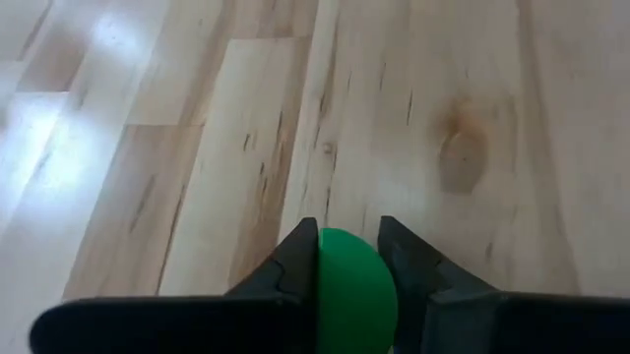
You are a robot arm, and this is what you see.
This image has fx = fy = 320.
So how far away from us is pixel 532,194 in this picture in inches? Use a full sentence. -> The image puts pixel 532,194 at a depth of 4.2 in.
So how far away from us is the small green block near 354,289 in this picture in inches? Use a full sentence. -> The image puts the small green block near 354,289 at a depth of 3.0 in.
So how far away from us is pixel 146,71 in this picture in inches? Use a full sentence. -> The image puts pixel 146,71 at a depth of 6.4 in.
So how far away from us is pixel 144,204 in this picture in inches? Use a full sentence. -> The image puts pixel 144,204 at a depth of 5.3 in.
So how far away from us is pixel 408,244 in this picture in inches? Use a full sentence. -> The image puts pixel 408,244 at a depth of 3.3 in.
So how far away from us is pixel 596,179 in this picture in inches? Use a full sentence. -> The image puts pixel 596,179 at a depth of 4.1 in.
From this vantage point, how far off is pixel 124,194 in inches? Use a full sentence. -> Relative to the camera, pixel 124,194 sits at a depth of 5.5 in.
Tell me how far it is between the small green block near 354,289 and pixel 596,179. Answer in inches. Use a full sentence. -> The distance separating the small green block near 354,289 and pixel 596,179 is roughly 3.6 in.
